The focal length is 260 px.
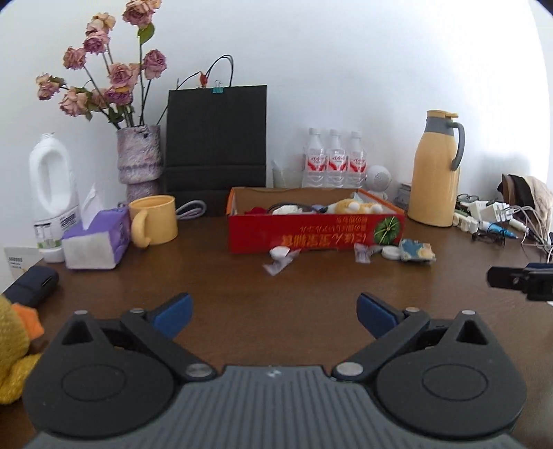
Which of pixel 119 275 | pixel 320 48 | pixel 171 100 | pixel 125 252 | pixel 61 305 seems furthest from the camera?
pixel 320 48

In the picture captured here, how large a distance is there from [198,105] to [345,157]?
1.364 ft

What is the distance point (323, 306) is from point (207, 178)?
0.442 m

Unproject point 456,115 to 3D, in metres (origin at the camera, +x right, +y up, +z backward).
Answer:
(0.458, 0.294, -0.486)

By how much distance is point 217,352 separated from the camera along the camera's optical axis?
226 mm

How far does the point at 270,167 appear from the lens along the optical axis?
727mm

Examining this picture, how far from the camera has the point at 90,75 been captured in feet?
1.768

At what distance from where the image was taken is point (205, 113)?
56.1 cm

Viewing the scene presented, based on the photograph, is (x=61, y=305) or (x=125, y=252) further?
(x=125, y=252)

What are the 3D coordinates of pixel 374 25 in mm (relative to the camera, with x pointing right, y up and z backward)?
(318, 661, -587)

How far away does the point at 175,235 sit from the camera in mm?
491

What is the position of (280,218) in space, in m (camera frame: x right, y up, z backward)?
(0.008, 0.021, -0.411)

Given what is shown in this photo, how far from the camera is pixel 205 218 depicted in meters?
0.613

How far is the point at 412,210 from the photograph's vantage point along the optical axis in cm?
64.4

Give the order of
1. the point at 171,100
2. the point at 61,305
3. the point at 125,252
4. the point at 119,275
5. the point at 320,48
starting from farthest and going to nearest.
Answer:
the point at 320,48 > the point at 171,100 > the point at 125,252 > the point at 119,275 > the point at 61,305

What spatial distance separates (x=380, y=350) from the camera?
0.217ft

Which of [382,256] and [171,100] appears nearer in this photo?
[382,256]

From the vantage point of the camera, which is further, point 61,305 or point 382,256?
point 382,256

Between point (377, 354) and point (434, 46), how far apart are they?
1.039 meters

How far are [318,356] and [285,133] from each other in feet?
2.027

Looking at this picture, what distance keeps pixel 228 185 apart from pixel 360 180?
37.3cm

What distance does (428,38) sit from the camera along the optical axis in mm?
599

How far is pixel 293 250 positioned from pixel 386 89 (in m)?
0.621
